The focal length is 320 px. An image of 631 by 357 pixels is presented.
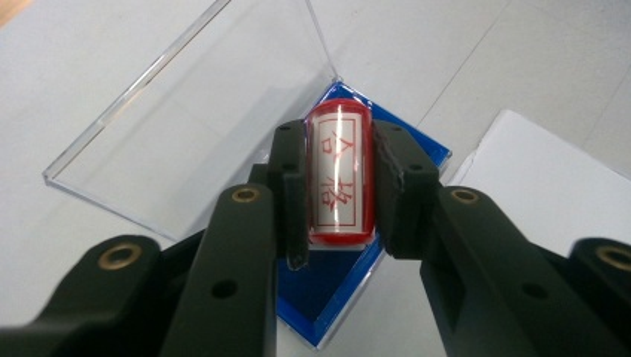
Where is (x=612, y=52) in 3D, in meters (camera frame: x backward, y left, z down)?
(-0.224, -0.209, -0.088)

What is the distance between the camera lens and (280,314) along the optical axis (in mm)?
168

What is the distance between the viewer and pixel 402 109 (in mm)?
215

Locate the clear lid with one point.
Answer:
(201, 112)

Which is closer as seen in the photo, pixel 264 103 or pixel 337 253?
pixel 337 253

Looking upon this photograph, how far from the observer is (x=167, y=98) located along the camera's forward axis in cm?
22.3

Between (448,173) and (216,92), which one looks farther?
(216,92)

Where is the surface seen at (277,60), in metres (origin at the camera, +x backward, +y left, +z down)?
(-0.229, 0.026, -0.084)

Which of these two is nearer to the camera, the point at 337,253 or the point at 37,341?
the point at 37,341

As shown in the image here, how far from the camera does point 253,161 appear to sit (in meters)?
0.208

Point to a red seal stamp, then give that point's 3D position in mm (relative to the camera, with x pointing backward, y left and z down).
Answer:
(340, 174), at (-102, -8, -1)

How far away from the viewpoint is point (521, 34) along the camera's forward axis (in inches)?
9.09

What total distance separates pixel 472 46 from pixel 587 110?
3.36 inches

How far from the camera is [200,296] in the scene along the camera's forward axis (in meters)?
0.052

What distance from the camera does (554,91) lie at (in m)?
0.216

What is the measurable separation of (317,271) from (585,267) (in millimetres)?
128

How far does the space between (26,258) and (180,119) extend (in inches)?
4.92

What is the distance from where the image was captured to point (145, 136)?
0.216 m

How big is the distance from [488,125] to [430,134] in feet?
0.128
